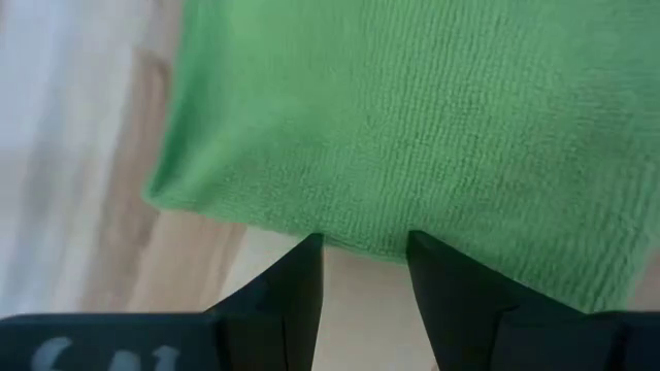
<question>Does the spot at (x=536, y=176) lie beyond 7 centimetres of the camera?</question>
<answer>Yes</answer>
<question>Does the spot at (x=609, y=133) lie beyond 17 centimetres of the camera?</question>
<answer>No</answer>
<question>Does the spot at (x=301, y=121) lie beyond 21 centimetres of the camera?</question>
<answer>No</answer>
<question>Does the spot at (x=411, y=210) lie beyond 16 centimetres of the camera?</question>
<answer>No</answer>
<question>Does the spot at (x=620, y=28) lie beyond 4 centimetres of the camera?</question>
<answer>Yes</answer>
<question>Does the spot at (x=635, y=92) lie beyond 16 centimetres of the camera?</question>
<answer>No</answer>
